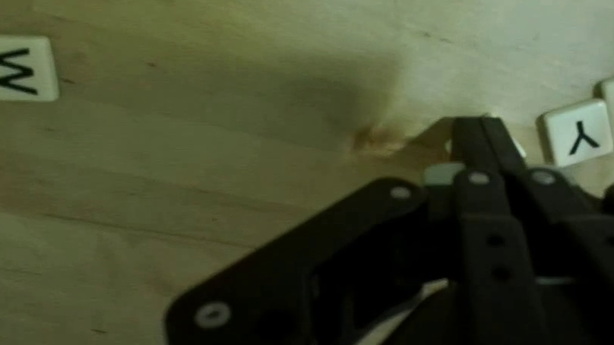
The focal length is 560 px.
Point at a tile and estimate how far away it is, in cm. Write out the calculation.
Location: (577, 124)
Opposite edges: (548, 140), (610, 125)
Apparent span = √((610 - 548)² + (140 - 125)²) = 64 px
Actual span ≈ 1.9 cm
Depth = focal length · actual span / apparent span = 560 · 1.9 / 64 = 16.6 cm
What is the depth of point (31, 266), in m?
0.188
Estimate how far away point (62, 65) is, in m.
0.160
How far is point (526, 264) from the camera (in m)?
0.091
